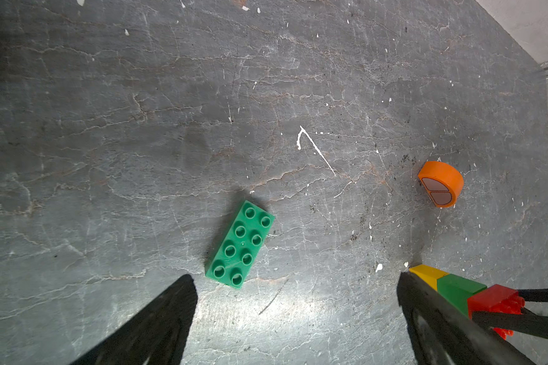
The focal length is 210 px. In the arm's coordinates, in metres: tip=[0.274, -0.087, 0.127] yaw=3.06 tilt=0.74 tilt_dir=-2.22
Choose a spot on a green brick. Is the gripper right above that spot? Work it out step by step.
Green brick: at (227, 269)
Where the gripper would land: (249, 247)
Offset right in the picture ≈ -0.018 m
Offset up in the picture ≈ -0.016 m
Picture right, in the arm's axes = (cos(yaw), sin(yaw)) = (cos(3.06), sin(3.06)) = (-0.997, 0.082)
Picture up, in the arm's axes = (-sin(yaw), cos(yaw)) = (-0.082, -0.997)
Move = offset right * picture right + offset up * picture up = -0.018 * (-0.997, 0.082) + (-0.016) * (-0.082, -0.997) = (0.019, 0.014) m
Target = tip + move = (0.274, -0.087) + (0.019, 0.014) = (0.293, -0.073) m
Length of the move = sqrt(0.019^2 + 0.014^2) = 0.024 m
Lined up (within 0.02 m)? 0.024 >= 0.02, so no
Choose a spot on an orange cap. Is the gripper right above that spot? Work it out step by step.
Orange cap: at (441, 180)
Where the gripper would land: (249, 247)
Offset right in the picture ≈ 0.264 m
Offset up in the picture ≈ 0.063 m
Picture right, in the arm's axes = (cos(yaw), sin(yaw)) = (cos(3.06), sin(3.06)) = (-0.997, 0.082)
Picture up, in the arm's axes = (-sin(yaw), cos(yaw)) = (-0.082, -0.997)
Move = offset right * picture right + offset up * picture up = 0.264 * (-0.997, 0.082) + 0.063 * (-0.082, -0.997) = (-0.268, -0.041) m
Target = tip + move = (0.274, -0.087) + (-0.268, -0.041) = (0.006, -0.128) m
Length of the move = sqrt((-0.268)^2 + (-0.041)^2) = 0.271 m
Lined up (within 0.02 m)? 0.271 >= 0.02, so no
